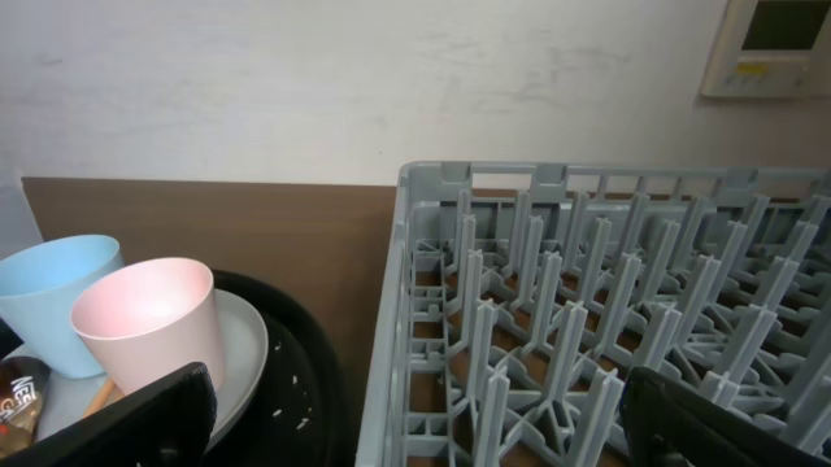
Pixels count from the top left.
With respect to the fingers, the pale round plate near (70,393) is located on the left.
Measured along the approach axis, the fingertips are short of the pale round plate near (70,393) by 141 millimeters.
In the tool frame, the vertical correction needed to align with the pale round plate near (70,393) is 149 millimeters down.
